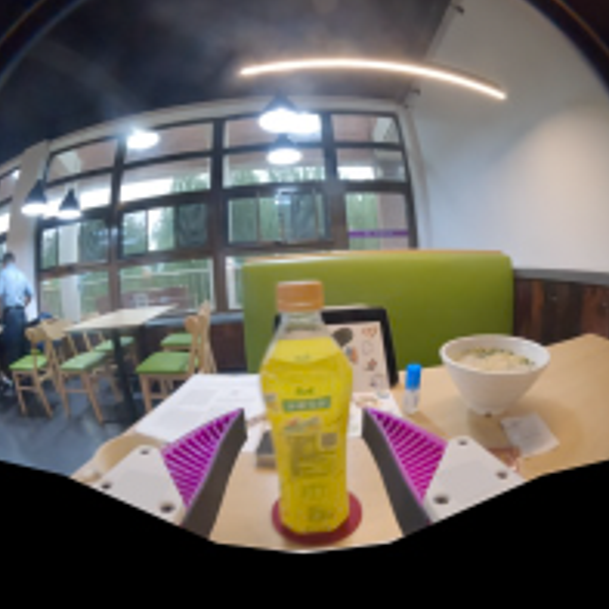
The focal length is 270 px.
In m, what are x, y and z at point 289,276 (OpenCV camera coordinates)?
(-0.061, -0.111, 1.067)

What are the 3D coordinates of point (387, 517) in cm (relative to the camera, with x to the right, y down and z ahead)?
(8.4, 21.4, 19.6)

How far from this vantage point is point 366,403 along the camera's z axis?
47.6 centimetres

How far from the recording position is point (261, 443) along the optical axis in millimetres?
344

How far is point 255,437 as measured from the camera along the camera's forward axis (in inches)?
15.29

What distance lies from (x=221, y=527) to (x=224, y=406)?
1.040 ft

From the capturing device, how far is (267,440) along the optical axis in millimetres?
351

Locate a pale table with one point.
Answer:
(576, 412)

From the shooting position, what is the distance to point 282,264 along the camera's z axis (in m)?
1.064

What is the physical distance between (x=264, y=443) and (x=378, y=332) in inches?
14.29

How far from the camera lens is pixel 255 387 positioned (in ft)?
1.979

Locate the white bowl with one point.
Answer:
[496, 369]

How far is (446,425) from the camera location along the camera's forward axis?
0.345 meters

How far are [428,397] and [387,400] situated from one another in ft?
0.263

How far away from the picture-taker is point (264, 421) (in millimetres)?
441
